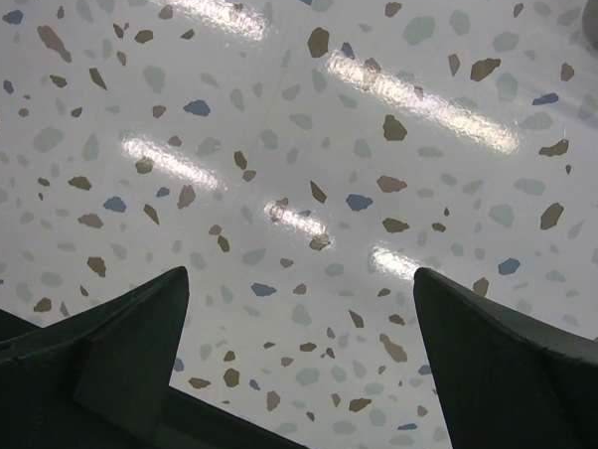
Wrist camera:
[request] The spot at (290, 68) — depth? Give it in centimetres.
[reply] Depth: 27.0 cm.
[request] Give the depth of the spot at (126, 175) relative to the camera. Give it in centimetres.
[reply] Maybe 30.3 cm.
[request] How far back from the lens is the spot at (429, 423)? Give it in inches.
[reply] Around 12.8 in.
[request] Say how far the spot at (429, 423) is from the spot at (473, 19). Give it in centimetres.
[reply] Best guess: 31.0 cm.
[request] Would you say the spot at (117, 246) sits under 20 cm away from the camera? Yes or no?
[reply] No.
